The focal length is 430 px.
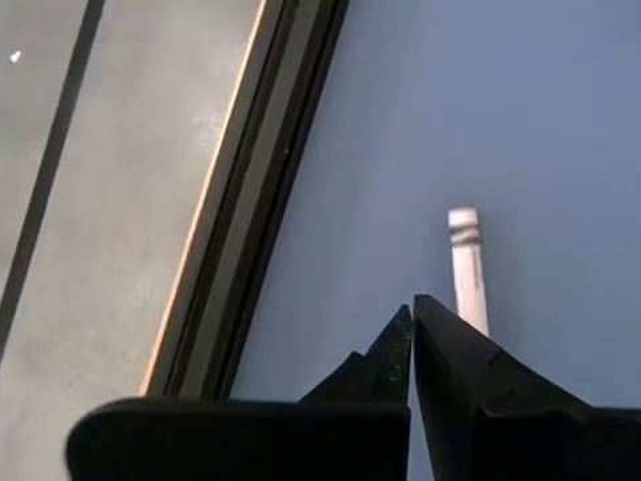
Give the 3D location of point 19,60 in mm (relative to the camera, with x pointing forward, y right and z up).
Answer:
(1296, -841, 504)

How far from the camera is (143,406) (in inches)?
1.47

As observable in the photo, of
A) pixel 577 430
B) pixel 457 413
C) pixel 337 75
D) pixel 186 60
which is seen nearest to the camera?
pixel 577 430

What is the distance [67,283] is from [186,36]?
689 millimetres

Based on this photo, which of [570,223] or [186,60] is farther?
[186,60]

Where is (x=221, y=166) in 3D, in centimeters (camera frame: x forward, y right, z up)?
(14.6, -3.2, 2.4)

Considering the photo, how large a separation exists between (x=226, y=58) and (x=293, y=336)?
1036 millimetres

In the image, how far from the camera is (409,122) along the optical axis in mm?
141

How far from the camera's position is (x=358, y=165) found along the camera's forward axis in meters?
0.146

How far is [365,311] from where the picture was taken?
0.460 ft

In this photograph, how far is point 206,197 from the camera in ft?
0.482

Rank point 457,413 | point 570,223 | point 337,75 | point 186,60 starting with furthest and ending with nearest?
point 186,60
point 337,75
point 570,223
point 457,413

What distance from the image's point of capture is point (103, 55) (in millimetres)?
1196

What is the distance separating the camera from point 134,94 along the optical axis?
3.750ft

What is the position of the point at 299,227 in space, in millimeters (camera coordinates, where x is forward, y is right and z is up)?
(152, -7, 4)

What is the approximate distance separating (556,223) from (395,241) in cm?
4.8

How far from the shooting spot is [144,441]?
0.121 ft

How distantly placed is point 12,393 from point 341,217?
1.368m

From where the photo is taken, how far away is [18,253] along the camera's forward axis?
1.228 meters

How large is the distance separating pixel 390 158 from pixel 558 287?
0.066 metres

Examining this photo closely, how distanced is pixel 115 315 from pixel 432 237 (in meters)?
1.109

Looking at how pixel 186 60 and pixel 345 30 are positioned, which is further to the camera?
pixel 186 60

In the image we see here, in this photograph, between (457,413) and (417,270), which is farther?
(417,270)
